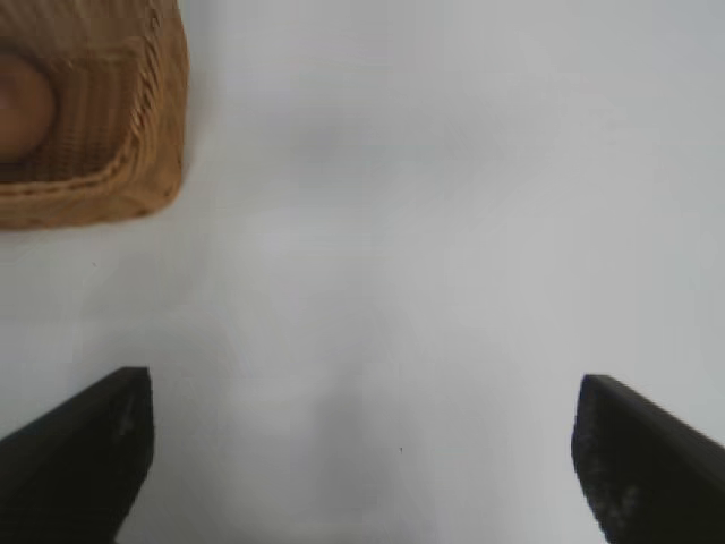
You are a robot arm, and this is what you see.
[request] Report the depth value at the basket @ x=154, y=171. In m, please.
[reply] I'd estimate 0.316 metres.
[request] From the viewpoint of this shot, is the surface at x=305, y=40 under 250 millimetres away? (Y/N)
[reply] N
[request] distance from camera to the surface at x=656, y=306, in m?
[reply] Close to 0.335 metres.
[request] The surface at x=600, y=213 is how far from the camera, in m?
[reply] Around 0.352 metres.
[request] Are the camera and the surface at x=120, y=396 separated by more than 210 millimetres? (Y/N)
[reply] N
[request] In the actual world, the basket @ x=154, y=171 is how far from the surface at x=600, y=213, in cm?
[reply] My estimate is 26.2 centimetres.
